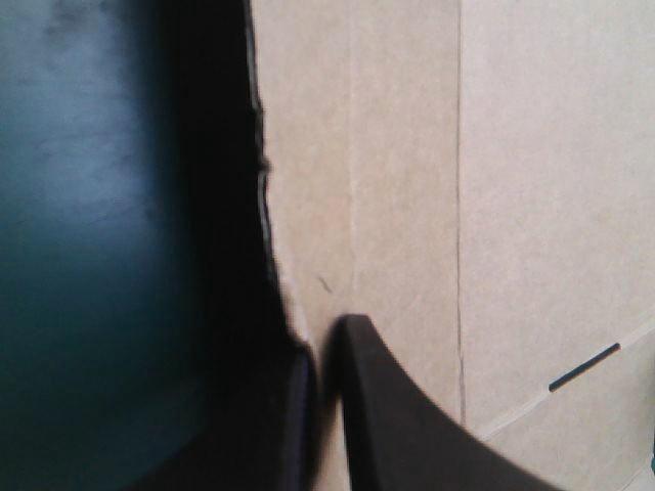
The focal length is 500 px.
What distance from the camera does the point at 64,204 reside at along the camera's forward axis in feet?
0.341

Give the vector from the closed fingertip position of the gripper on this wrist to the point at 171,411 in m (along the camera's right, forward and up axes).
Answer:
(-0.038, 0.001, -0.014)

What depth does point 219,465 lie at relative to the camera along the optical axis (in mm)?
63

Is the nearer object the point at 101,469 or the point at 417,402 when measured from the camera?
the point at 417,402

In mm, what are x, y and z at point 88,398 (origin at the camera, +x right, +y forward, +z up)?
(-51, 110, -39)

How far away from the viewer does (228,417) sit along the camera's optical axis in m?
0.076

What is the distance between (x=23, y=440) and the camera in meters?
0.104

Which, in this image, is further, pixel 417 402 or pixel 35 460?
pixel 35 460

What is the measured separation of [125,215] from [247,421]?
0.057 meters

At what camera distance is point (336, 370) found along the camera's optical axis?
0.387 feet

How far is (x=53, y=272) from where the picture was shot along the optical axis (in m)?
0.104

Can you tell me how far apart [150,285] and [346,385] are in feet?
0.162

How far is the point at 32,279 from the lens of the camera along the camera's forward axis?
10.2 cm

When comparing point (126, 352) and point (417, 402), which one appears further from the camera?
point (126, 352)

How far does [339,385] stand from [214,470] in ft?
0.179

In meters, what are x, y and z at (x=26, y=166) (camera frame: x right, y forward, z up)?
(-0.058, 0.100, 0.011)

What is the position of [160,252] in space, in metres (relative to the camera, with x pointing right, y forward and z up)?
(-0.037, 0.115, -0.007)

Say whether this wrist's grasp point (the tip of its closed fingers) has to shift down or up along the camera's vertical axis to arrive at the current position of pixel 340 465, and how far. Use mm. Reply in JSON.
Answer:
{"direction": "down", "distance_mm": 27}

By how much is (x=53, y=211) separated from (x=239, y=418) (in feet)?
0.194

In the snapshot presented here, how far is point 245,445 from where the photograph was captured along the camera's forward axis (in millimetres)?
68

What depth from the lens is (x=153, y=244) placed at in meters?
0.114

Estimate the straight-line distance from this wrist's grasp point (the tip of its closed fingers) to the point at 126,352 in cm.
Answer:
4.6

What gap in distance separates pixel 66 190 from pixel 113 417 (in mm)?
51
